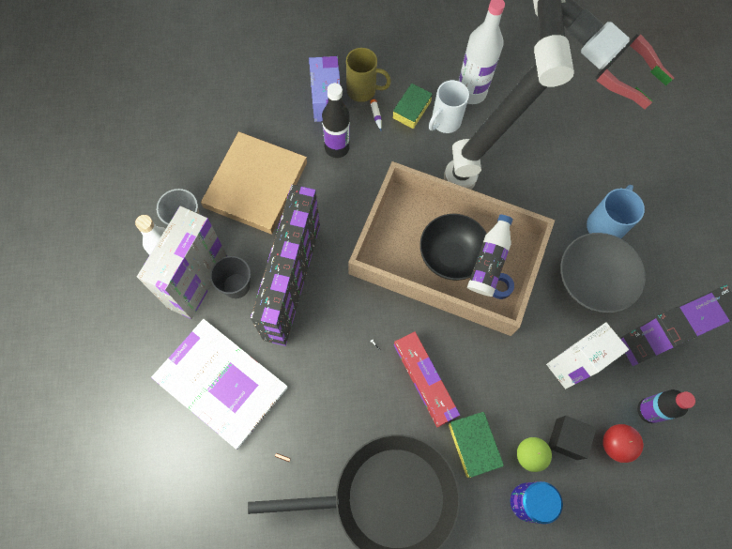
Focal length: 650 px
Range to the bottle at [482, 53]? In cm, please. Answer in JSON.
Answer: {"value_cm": 142}
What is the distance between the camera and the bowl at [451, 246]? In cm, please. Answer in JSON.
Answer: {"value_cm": 147}
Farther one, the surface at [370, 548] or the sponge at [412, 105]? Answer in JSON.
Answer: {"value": "sponge at [412, 105]"}
